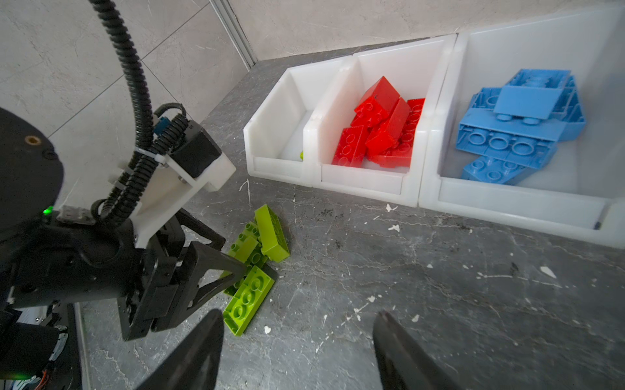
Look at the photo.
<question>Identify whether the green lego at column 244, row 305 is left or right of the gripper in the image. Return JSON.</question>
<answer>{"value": "left"}</answer>
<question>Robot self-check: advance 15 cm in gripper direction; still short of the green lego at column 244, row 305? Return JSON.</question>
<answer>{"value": false}</answer>
